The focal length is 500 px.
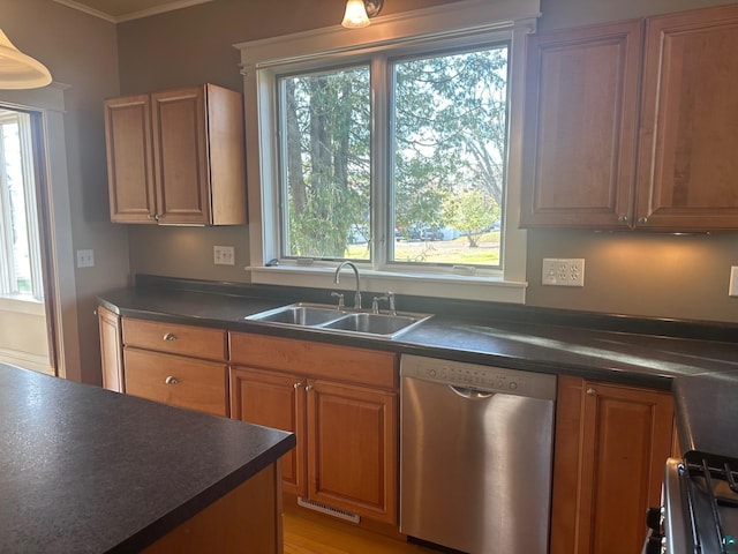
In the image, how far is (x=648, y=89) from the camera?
5.60ft

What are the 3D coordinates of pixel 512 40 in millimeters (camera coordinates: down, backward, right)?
(-1025, -2191, 624)

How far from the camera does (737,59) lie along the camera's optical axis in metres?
1.59

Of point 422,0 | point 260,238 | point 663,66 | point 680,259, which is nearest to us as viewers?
point 663,66

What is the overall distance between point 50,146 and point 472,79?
2.41m

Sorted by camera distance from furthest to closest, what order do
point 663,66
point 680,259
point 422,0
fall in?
point 422,0 → point 680,259 → point 663,66

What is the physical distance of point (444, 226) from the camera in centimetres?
253

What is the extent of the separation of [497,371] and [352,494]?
87 centimetres

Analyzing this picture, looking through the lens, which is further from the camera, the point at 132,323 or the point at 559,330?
the point at 132,323

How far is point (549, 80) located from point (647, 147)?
16.6 inches

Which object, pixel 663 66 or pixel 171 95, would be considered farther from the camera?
pixel 171 95

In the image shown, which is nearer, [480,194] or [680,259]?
[680,259]

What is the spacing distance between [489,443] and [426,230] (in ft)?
3.74

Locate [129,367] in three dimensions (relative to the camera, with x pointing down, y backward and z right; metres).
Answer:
(0.48, -2.67, -1.27)

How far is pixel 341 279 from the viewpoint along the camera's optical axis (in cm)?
271

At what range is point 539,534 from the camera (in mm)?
1789

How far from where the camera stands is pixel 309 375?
7.05ft

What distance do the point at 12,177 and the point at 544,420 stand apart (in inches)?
173

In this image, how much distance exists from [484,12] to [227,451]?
2.08m

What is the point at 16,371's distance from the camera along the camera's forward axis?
4.96 ft

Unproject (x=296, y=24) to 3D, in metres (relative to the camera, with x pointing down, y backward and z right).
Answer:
(-1.34, -2.67, -0.38)

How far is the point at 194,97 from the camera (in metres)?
2.66

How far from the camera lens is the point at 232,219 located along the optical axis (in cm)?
285
